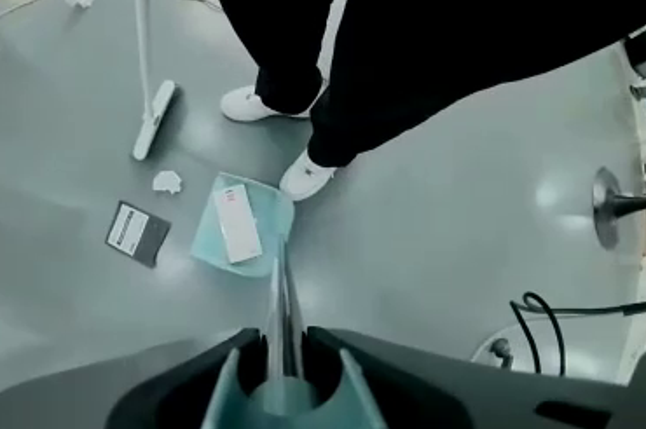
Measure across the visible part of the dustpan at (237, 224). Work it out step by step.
Actual span ≈ 23.9 cm
Edge pixels: (204, 212), (284, 242)
Span in pixels = sqrt((284 - 204)^2 + (242 - 212)^2) = 85 px
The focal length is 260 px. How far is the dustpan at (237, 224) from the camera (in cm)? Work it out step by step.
Distance from the camera = focal length * actual span / span in pixels = 260 * 23.9 / 85 = 73.1 cm
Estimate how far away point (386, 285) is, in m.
0.738
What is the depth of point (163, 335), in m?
0.679
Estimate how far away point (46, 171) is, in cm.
69.7
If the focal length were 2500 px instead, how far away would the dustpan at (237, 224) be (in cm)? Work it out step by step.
Distance from the camera = focal length * actual span / span in pixels = 2500 * 23.9 / 85 = 702.9 cm
